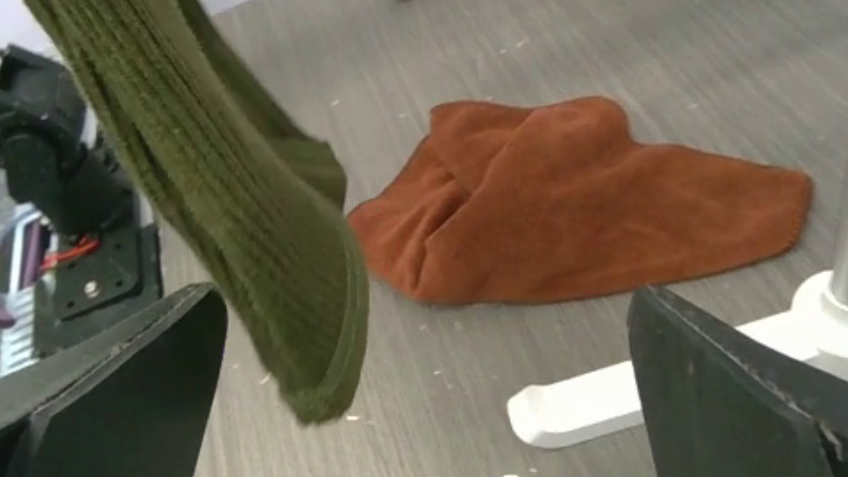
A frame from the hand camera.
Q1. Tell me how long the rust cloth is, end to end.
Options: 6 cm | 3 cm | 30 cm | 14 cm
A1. 30 cm

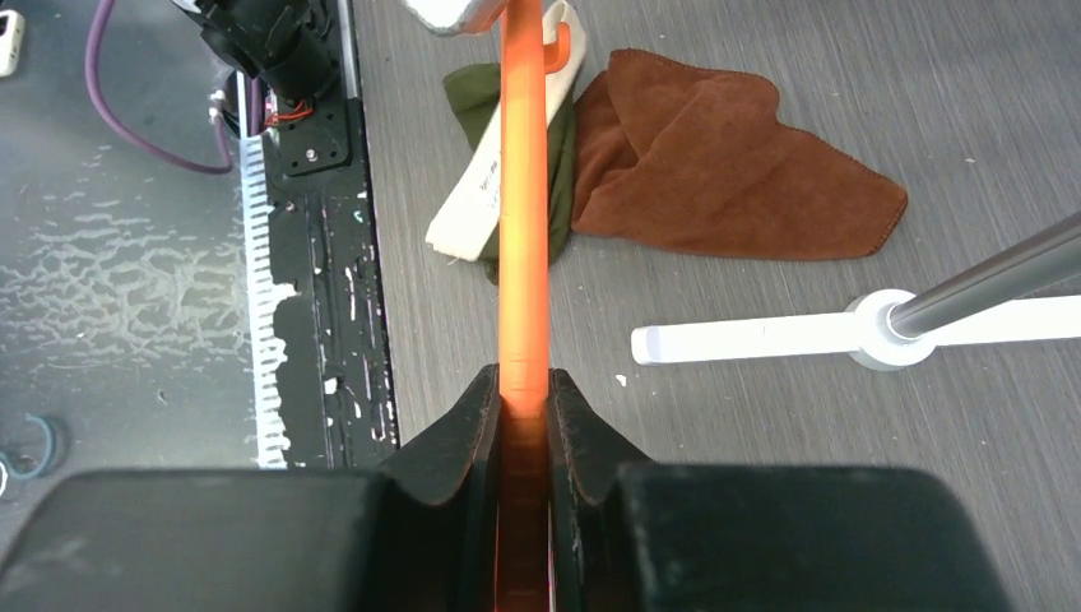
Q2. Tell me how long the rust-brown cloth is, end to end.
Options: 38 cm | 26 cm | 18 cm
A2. 26 cm

